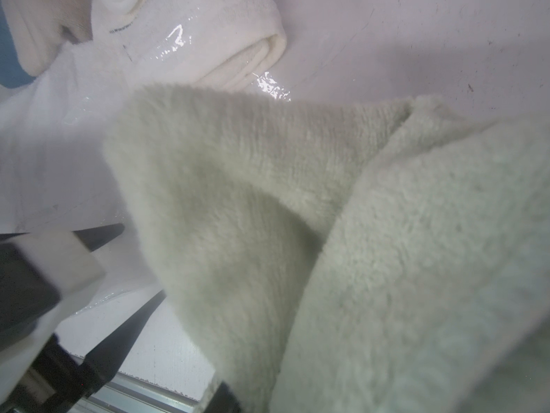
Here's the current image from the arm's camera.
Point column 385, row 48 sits 6.5 inches from the camera.
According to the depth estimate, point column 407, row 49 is 6.3 inches from the camera.
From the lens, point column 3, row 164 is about 12.2 inches away.
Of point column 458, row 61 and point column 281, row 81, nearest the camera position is point column 458, row 61.
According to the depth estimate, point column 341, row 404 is 2.1 inches from the camera.
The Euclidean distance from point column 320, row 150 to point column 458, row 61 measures 5.8 inches.
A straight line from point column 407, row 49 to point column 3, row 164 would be 18.4 inches long.
